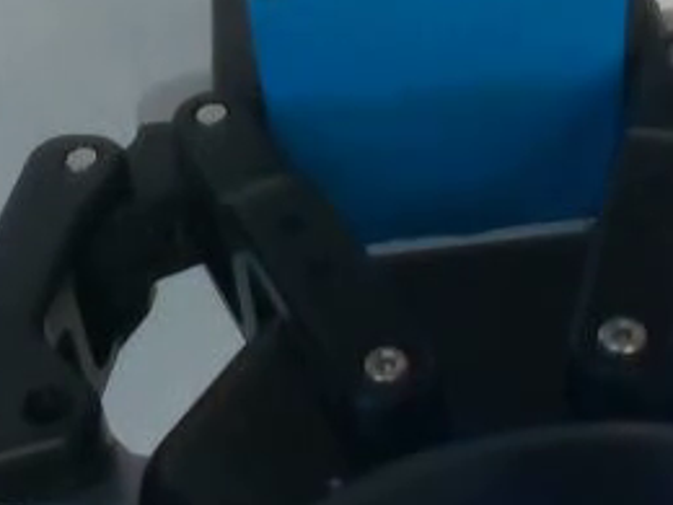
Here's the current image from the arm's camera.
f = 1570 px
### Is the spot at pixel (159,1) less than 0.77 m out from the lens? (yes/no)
yes

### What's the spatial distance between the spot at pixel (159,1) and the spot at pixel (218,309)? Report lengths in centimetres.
roughly 13.0 cm

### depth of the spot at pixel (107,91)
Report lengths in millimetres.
roughly 497 mm

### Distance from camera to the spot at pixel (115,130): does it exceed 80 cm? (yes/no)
no

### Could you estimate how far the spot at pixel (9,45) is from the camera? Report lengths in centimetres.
roughly 48.5 cm

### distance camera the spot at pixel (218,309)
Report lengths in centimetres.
roughly 56.1 cm

